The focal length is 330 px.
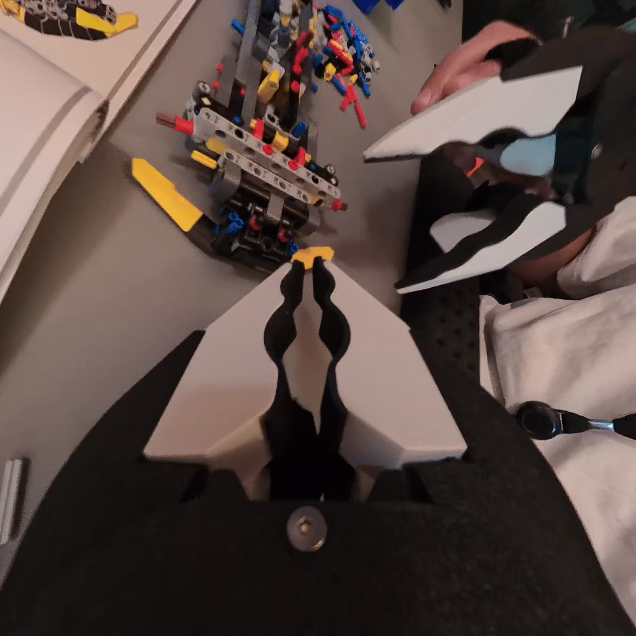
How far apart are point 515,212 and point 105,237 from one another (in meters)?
0.21

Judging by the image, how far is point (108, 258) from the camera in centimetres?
13.8

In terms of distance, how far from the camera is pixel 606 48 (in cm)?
14.1

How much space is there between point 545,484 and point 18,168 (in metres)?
0.16

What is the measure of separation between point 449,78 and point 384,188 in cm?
13.2

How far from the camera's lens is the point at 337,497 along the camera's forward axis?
187 mm

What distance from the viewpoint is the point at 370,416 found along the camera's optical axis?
0.07 m

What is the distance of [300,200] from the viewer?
0.580 ft

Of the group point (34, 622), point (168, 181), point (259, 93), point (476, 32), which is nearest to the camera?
point (34, 622)

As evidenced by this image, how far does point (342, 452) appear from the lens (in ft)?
0.25

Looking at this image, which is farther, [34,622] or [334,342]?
[334,342]

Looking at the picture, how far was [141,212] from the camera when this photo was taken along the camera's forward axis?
0.498 feet

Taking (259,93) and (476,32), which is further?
(476,32)

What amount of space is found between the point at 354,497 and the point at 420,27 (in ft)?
2.13

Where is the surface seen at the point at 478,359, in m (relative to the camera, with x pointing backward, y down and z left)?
(-0.299, 0.037, -0.144)

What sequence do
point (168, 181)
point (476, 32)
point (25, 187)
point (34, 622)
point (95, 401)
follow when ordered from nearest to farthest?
point (34, 622) → point (25, 187) → point (95, 401) → point (168, 181) → point (476, 32)

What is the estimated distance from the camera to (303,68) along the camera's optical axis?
0.700ft

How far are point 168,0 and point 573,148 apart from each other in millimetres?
246

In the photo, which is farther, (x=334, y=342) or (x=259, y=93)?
(x=259, y=93)

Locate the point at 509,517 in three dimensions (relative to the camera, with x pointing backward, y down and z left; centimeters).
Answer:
(-5.7, 3.3, -3.2)

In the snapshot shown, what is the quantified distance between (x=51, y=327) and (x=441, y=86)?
22.3cm

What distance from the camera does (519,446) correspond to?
2.68 inches

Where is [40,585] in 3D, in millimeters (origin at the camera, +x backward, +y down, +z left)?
(-48, 38, 40)
